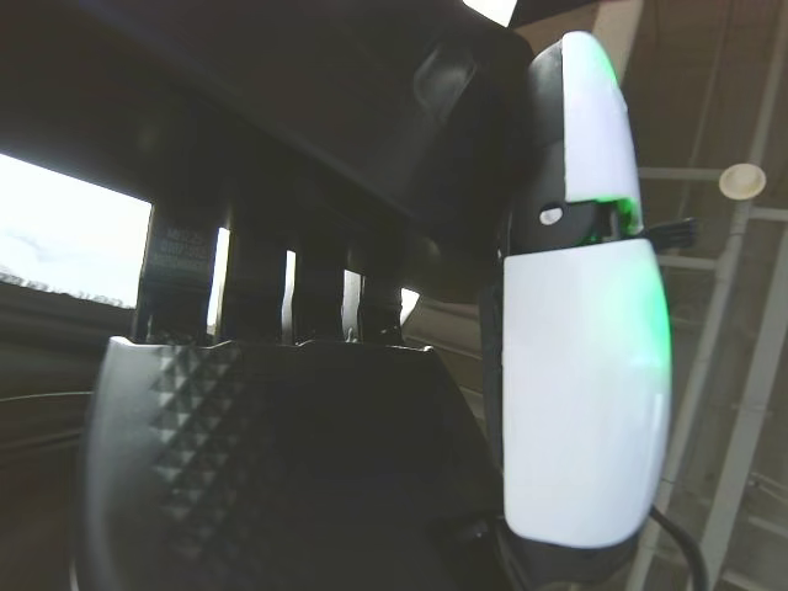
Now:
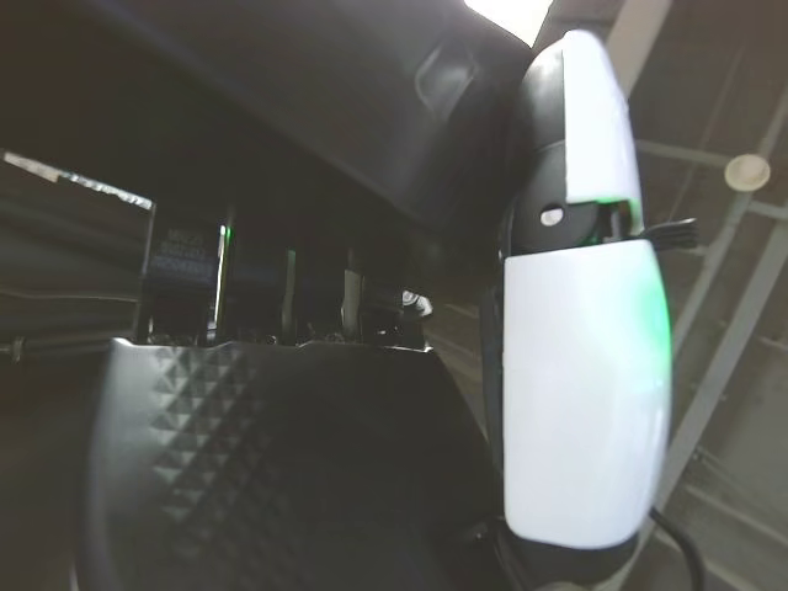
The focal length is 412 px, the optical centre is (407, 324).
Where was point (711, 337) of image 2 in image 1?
[742, 352]
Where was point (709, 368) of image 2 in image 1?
[747, 385]
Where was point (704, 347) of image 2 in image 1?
[737, 363]
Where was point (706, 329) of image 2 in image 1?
[734, 344]
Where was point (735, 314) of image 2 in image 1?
[762, 324]
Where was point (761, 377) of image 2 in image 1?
out of view
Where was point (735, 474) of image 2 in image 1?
out of view
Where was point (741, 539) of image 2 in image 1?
out of view
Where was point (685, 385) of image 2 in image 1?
[725, 406]
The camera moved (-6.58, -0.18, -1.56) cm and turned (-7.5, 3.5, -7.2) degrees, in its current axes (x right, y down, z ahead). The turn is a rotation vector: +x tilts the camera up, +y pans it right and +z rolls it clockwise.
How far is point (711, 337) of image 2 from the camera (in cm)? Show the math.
Same point in image 1: (742, 352)
Lens distortion: too large to triangulate
Depth ~ 197.2 cm
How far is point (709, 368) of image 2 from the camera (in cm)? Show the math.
Same point in image 1: (747, 385)
Lens distortion: too large to triangulate
Depth ~ 192.6 cm
